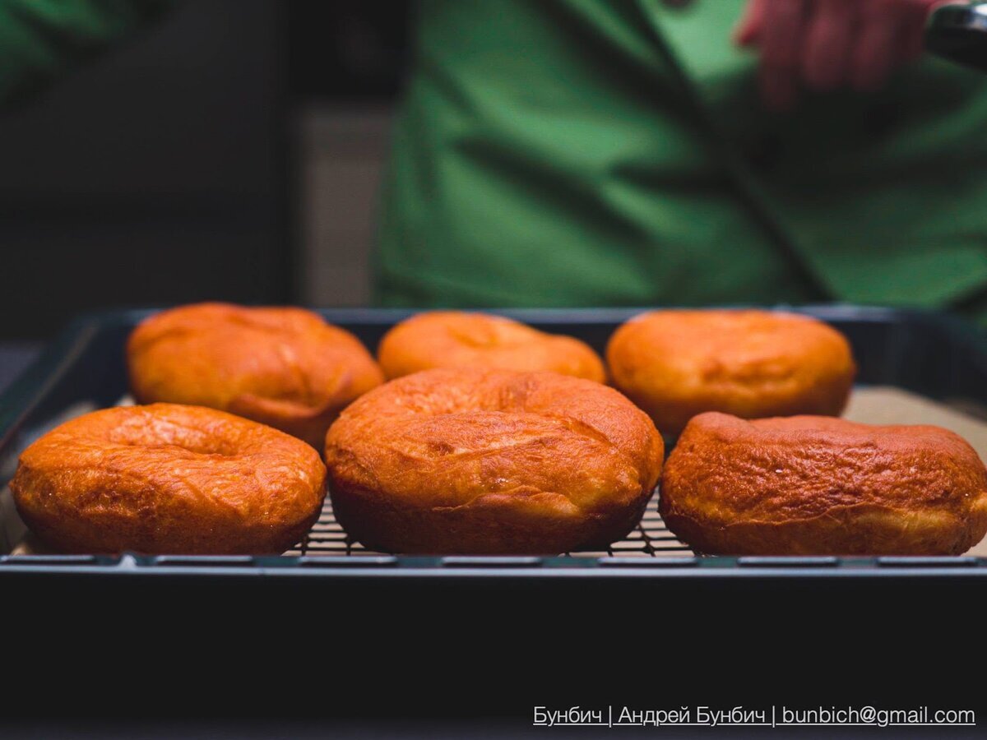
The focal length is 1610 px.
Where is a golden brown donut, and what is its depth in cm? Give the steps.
Location: (492, 463)
Edges: (329, 465), (660, 460)
Size in pixels = sqrt((660 - 329)^2 + (465 - 460)^2) = 331 px
Actual size ≈ 9.3 cm
Distance from the camera = focal length * actual size / size in pixels = 1610 * 9.3 / 331 = 45.2 cm
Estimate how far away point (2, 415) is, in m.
0.504
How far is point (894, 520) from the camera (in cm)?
43.3
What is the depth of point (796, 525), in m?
0.436
